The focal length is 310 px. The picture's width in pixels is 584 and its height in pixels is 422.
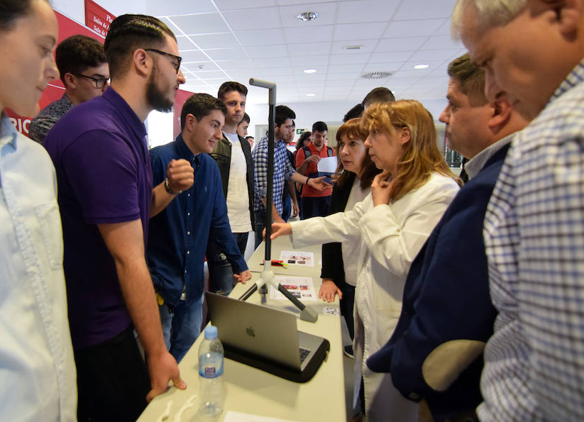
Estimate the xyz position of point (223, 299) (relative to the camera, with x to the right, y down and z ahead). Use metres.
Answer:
(-0.20, 0.26, 0.90)

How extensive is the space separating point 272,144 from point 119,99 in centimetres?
53

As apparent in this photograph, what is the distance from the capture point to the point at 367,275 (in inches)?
50.7

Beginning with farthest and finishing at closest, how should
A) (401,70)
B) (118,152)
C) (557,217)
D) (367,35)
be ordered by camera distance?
(401,70), (367,35), (118,152), (557,217)

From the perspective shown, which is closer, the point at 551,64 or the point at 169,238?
the point at 551,64

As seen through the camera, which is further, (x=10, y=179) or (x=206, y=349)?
(x=206, y=349)

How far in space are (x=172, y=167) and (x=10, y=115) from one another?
51.4 inches

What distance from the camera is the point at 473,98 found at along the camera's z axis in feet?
2.96

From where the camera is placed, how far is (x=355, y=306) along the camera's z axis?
55.4 inches

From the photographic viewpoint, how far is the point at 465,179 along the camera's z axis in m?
2.48

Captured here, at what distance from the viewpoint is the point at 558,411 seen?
34cm

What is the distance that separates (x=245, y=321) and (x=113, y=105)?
0.78 metres

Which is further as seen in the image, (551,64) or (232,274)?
(232,274)

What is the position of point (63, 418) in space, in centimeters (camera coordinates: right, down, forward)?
(-50, 45, 66)

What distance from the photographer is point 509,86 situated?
0.48 m

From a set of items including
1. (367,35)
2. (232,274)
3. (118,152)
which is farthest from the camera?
(367,35)

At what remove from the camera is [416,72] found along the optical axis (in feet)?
22.0

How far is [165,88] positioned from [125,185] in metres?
0.45

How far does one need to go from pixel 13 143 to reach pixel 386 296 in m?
1.21

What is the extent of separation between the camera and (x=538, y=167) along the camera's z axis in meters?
0.34

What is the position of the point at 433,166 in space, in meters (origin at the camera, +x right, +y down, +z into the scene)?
(0.56, -0.18, 1.23)

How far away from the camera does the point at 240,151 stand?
101 inches

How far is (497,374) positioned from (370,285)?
0.80 m
